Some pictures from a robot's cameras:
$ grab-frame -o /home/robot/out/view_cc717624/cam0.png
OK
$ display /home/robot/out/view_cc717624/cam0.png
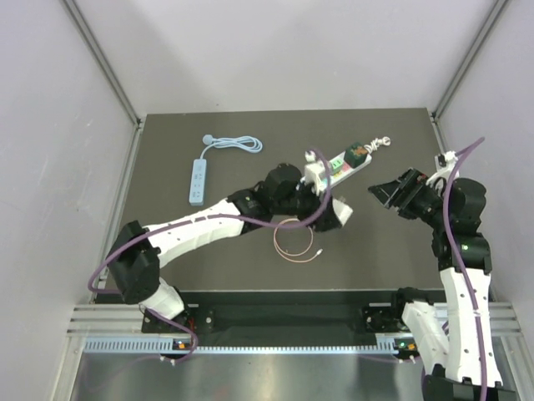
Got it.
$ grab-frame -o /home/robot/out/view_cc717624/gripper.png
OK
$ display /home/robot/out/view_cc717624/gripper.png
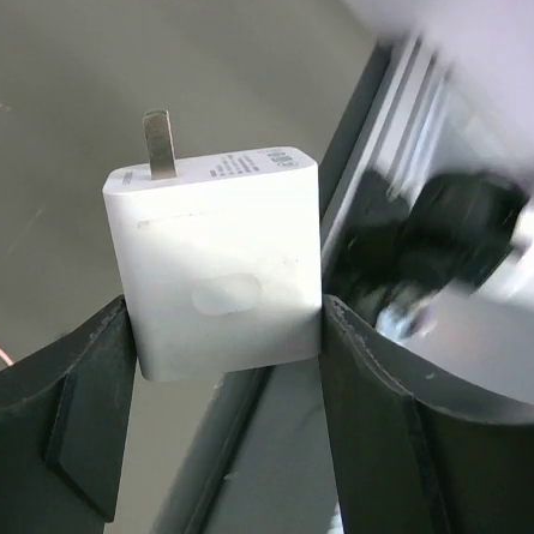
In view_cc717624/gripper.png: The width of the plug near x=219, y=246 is 5.1 cm.
